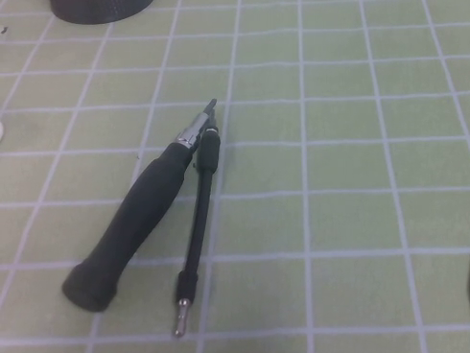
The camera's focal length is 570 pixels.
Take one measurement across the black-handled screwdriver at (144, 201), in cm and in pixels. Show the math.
Real size ≈ 2.2 cm
Edge pixels: (129, 191), (164, 214)
Apparent size = √((164 − 129)² + (214 − 191)²) = 42 px
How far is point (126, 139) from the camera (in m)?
0.355
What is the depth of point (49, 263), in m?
0.291
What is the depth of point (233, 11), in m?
0.462
